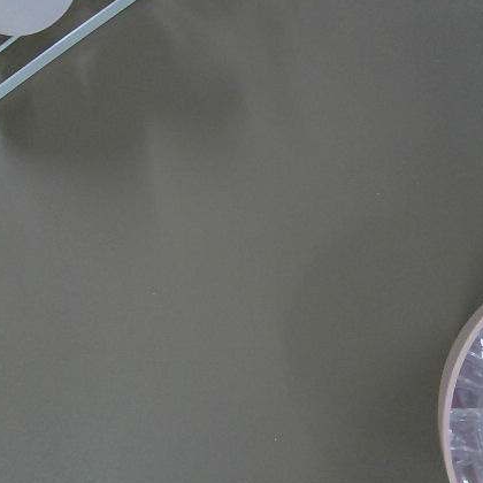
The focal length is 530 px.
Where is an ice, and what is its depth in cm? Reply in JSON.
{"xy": [469, 438], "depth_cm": 31.9}
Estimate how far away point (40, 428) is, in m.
0.401
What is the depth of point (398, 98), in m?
0.403
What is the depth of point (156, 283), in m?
0.404
